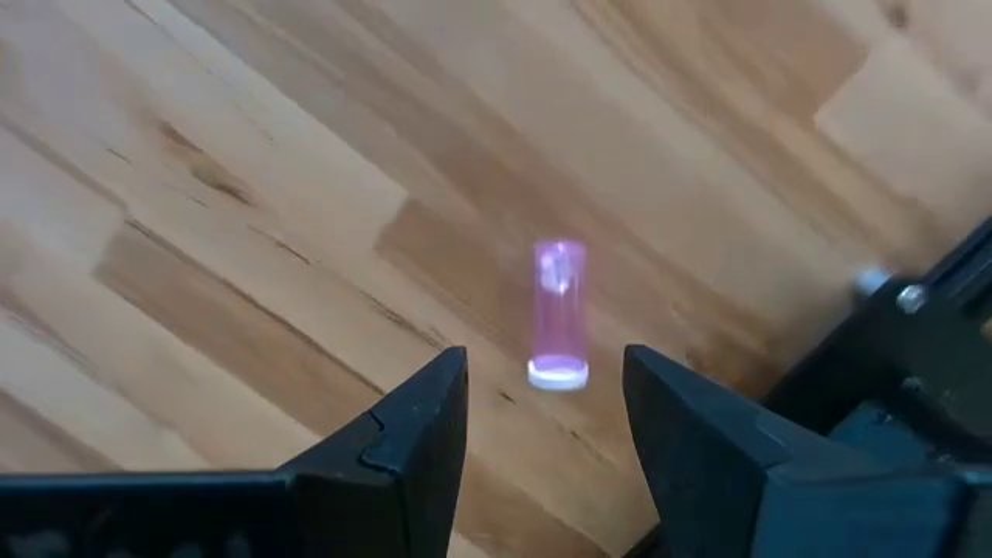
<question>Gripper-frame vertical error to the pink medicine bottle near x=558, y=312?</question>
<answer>4.3 centimeters down</answer>
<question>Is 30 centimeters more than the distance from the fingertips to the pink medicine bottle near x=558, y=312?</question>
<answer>Yes</answer>
